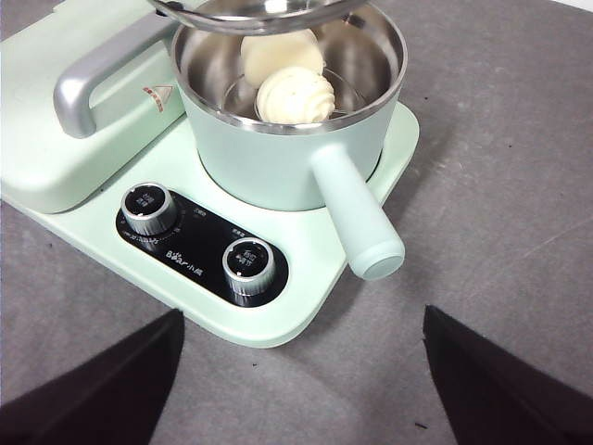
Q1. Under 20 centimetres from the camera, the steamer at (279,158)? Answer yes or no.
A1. no

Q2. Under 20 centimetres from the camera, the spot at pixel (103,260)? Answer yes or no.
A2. no

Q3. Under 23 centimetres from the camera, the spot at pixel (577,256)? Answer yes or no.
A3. no

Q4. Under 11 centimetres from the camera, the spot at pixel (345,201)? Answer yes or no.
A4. no

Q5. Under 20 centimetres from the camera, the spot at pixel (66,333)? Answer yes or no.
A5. no

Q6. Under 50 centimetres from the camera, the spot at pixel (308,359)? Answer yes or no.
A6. yes

